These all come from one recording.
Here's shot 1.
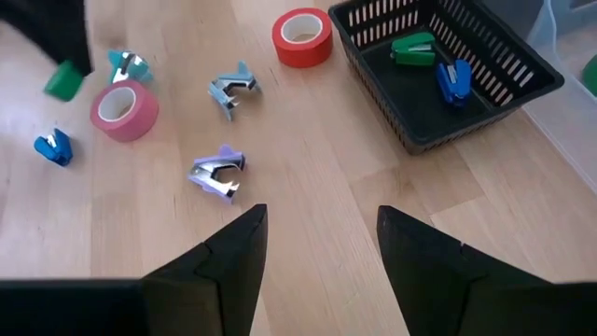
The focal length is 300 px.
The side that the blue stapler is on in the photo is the left.
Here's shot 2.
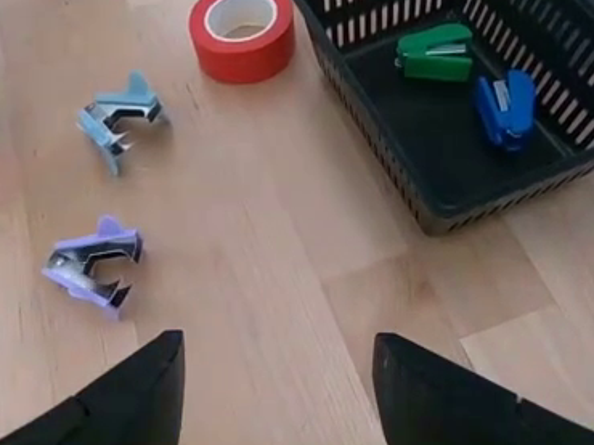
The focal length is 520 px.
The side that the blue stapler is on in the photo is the right.
